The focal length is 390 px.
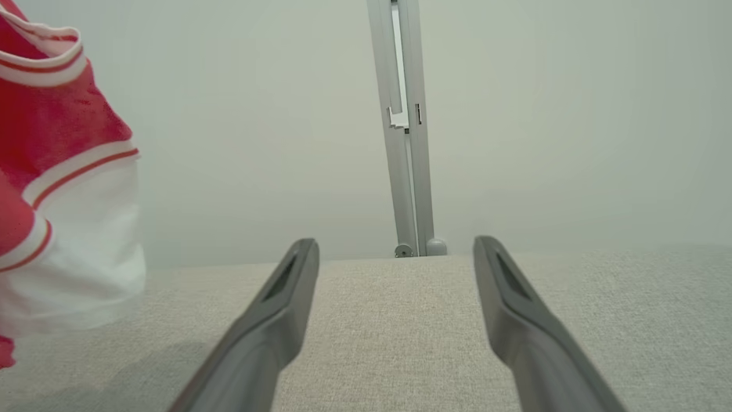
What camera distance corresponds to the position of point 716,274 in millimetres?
353

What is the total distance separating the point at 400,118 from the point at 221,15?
13.83 inches

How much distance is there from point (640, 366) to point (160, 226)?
34.78 inches

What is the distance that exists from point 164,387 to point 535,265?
1.204 feet

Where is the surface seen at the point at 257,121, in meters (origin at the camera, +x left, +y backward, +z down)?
(0.199, -0.727, -0.157)

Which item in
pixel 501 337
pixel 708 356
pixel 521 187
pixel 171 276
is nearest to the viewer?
pixel 501 337

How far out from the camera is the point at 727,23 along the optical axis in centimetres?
53.8

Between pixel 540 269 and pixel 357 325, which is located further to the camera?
pixel 540 269

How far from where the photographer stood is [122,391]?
30.5cm

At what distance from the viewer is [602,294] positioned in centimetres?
34.0

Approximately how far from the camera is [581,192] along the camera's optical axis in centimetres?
67.0

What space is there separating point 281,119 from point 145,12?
0.297 m

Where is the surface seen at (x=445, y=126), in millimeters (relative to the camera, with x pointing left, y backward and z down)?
(-141, -677, -139)

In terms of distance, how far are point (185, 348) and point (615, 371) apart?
1.135ft

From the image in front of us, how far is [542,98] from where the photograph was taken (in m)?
0.628

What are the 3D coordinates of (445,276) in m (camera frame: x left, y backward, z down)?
(-0.085, -0.409, 0.075)

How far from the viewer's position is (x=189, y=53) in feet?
2.313

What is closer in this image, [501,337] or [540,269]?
[501,337]

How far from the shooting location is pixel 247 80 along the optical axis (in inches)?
27.66

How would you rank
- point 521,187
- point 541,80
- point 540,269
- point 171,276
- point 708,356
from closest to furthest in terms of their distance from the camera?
point 708,356 < point 540,269 < point 171,276 < point 541,80 < point 521,187

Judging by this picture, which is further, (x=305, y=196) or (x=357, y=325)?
(x=305, y=196)

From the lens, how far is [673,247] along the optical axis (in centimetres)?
41.7

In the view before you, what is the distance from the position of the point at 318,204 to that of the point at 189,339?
0.438 metres
